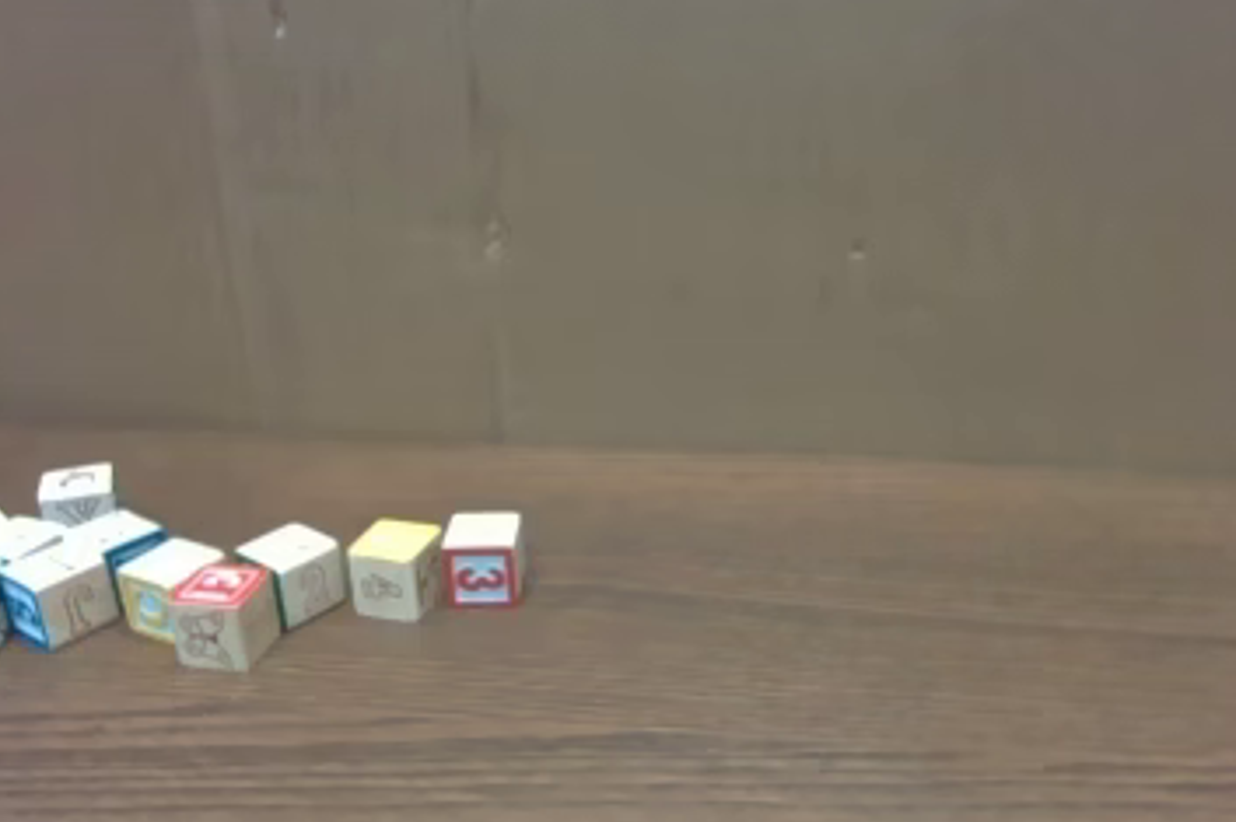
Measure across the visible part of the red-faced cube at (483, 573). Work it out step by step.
Actual span ≈ 3.9 cm
Endpoints: (483, 515), (483, 606)
Span in the image = 606 − 515 = 91 px
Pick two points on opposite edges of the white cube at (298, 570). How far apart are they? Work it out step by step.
Actual span ≈ 4.0 cm
Endpoints: (277, 528), (319, 613)
Span in the image = √((319 − 277)² + (613 − 528)²) = 95 px
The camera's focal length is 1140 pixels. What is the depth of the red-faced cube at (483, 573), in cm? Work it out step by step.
Depth = focal length × actual span ÷ span in the image = 1140 × 3.9 ÷ 91 = 48.9 cm
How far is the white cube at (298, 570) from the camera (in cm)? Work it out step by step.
Depth = focal length × actual span ÷ span in the image = 1140 × 4.0 ÷ 95 = 48.0 cm
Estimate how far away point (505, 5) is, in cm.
54.5
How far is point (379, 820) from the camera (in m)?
0.365
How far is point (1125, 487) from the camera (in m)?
0.591
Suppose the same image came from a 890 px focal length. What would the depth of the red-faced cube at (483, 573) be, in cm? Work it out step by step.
Depth = focal length × actual span ÷ span in the image = 890 × 3.9 ÷ 91 = 38.1 cm
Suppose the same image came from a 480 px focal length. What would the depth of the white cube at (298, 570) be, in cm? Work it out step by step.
Depth = focal length × actual span ÷ span in the image = 480 × 4.0 ÷ 95 = 20.2 cm
